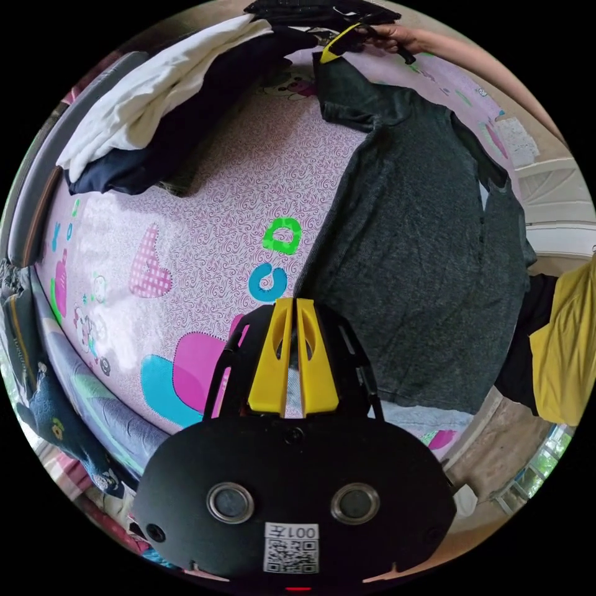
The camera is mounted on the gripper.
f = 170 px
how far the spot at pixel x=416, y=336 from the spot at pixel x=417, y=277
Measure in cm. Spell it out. seven centimetres
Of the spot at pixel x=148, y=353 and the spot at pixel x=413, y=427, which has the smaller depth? the spot at pixel x=148, y=353
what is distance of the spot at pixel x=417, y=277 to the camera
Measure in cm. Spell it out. eighteen centimetres
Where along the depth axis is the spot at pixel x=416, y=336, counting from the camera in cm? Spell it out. nineteen centimetres
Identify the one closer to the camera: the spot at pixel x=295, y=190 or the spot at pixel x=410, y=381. the spot at pixel x=295, y=190
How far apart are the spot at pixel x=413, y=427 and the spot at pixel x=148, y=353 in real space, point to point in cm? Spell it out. forty-four centimetres
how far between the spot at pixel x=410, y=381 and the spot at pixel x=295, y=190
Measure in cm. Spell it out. twenty-eight centimetres
